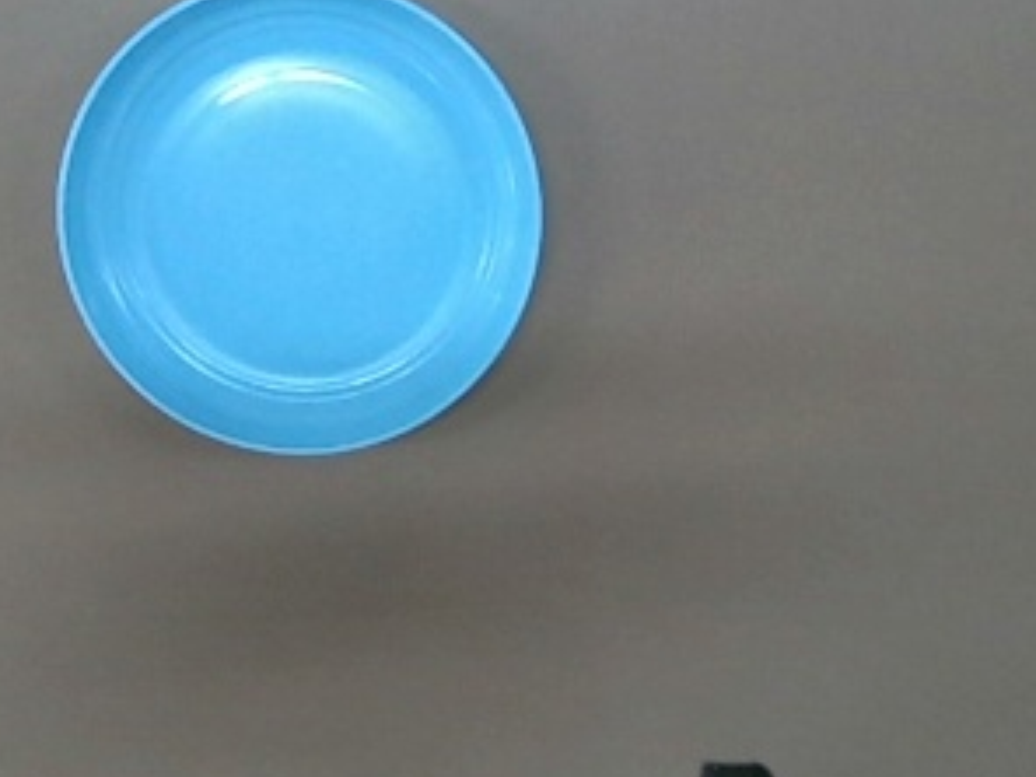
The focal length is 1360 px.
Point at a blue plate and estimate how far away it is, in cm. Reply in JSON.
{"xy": [302, 215], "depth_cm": 57.1}
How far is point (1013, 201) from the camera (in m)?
0.572
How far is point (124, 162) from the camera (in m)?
0.565
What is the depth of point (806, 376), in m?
0.585
